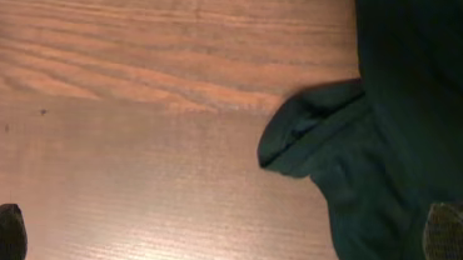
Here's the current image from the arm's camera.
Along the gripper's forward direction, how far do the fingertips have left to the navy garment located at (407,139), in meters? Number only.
0.196
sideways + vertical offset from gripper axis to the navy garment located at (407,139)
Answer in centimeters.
right by 14.2, then down by 9.5
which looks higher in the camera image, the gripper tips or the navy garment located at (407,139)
the navy garment located at (407,139)
